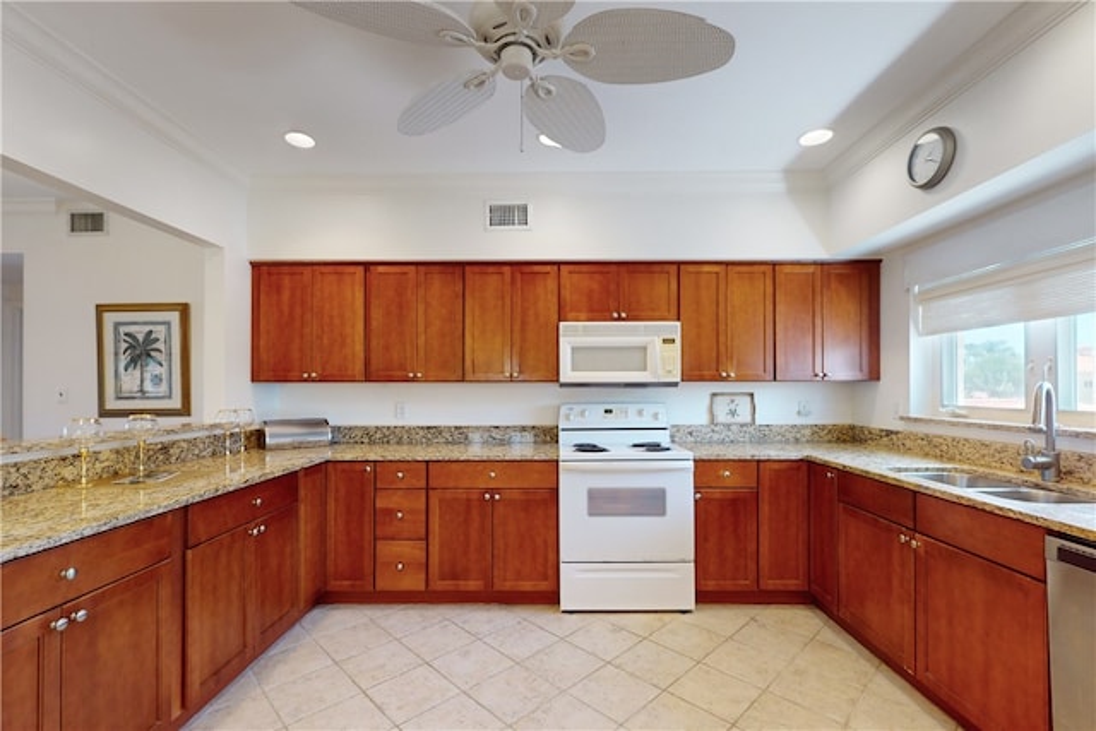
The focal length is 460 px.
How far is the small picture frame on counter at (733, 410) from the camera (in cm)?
334.8
